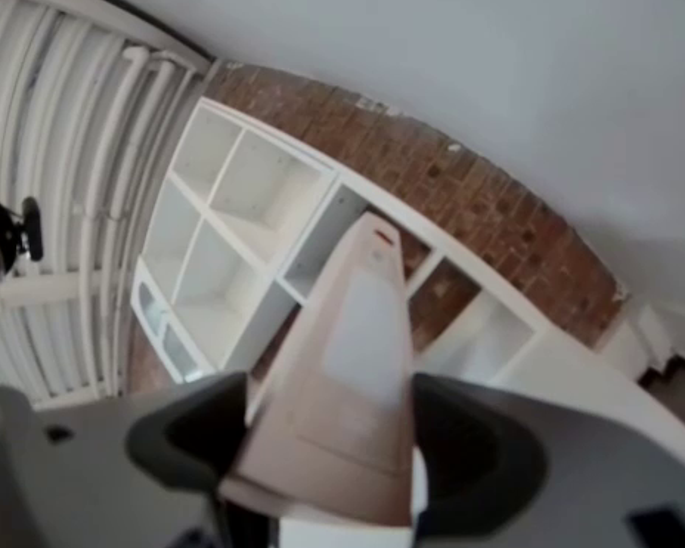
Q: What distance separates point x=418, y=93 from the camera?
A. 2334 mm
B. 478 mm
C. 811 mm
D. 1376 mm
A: B.
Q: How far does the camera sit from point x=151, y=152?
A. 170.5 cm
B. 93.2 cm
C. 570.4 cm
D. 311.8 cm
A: B.
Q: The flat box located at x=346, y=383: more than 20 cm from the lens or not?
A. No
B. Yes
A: A.
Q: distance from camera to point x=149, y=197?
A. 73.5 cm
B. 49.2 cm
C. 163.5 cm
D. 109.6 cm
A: D.
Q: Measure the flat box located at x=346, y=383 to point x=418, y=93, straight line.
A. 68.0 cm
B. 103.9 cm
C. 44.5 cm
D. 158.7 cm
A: A.
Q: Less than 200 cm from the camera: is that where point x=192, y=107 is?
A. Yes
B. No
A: A.
